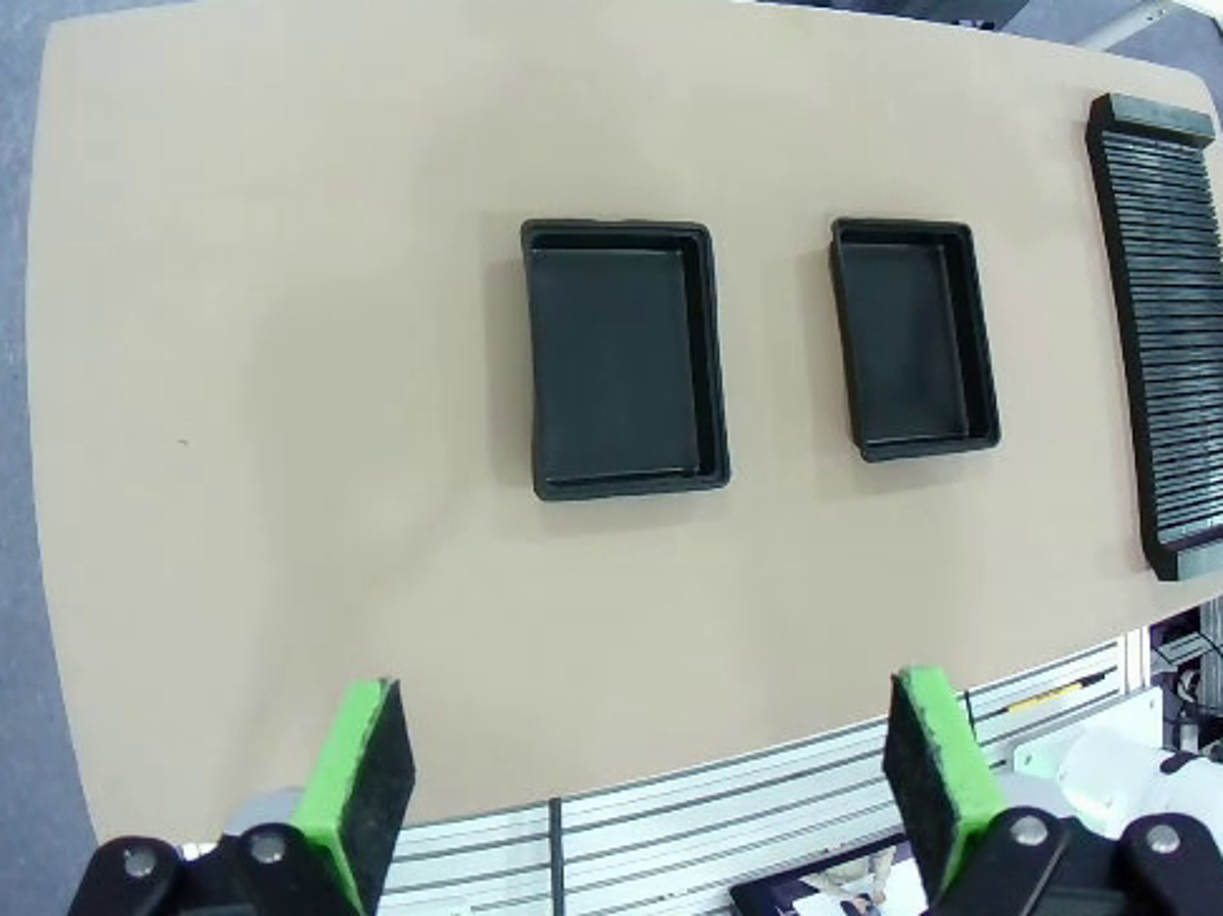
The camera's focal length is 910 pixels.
The length of the tray at (622, 290) is what?
It's 7.4 inches long.
